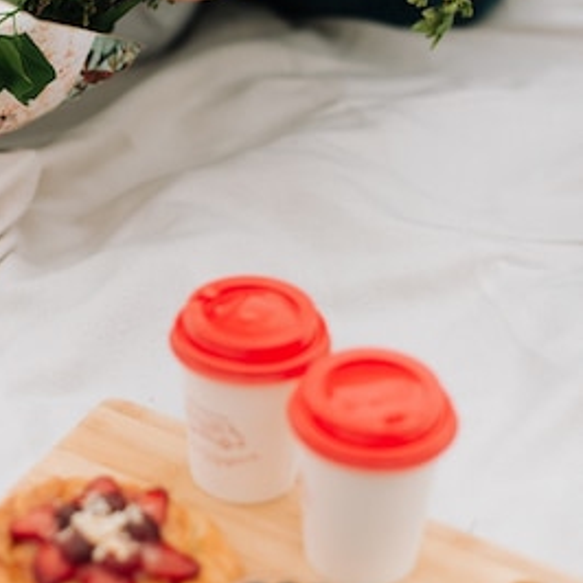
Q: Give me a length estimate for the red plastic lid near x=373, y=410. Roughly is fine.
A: Around 0.08 m, longest side.
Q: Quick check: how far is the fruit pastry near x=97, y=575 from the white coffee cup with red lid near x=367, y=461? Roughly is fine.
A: 0.15 m or so.
